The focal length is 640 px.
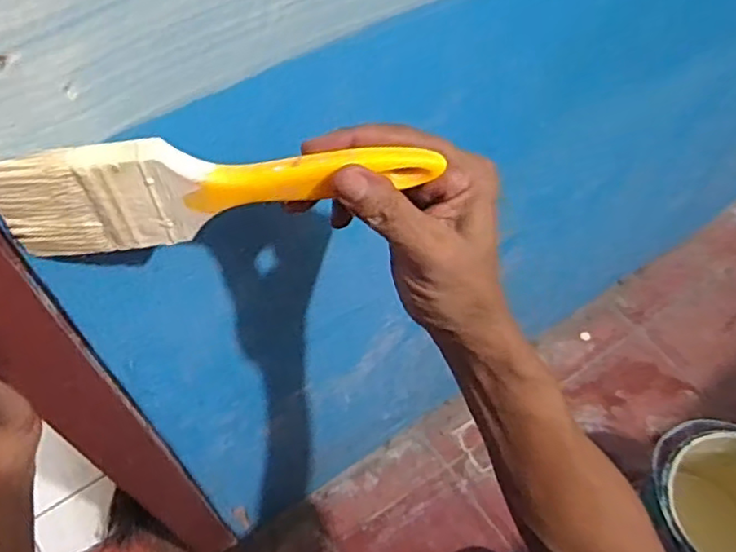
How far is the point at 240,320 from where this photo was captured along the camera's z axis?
0.486 meters

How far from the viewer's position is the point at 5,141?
0.281 metres

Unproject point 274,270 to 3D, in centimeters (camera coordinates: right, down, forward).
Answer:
(-6.9, -0.3, 47.0)

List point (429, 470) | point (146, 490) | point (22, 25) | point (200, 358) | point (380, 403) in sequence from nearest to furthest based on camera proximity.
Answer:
point (22, 25) < point (200, 358) < point (146, 490) < point (380, 403) < point (429, 470)

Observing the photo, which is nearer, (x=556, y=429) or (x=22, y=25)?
(x=22, y=25)

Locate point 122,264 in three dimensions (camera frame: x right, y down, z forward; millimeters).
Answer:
(-145, -6, 375)

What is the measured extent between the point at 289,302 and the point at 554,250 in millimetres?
455

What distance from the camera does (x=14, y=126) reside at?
10.98 inches

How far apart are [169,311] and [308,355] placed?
19.3 cm

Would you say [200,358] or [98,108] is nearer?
[98,108]

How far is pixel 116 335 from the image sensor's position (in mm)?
414

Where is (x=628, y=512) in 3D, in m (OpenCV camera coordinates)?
(0.165, 0.152, 0.403)

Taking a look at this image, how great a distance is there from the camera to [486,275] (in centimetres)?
33.5

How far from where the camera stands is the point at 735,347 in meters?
1.089

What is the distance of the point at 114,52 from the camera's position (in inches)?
11.32

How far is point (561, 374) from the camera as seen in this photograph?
1052mm

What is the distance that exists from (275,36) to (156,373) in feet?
0.855

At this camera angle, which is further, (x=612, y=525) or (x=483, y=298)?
(x=612, y=525)

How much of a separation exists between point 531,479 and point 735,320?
861 millimetres

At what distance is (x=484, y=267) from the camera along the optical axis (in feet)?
1.089

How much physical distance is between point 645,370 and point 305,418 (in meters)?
0.602

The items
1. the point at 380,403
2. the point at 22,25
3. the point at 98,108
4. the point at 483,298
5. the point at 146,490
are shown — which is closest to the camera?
the point at 22,25

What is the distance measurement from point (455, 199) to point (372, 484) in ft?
2.307
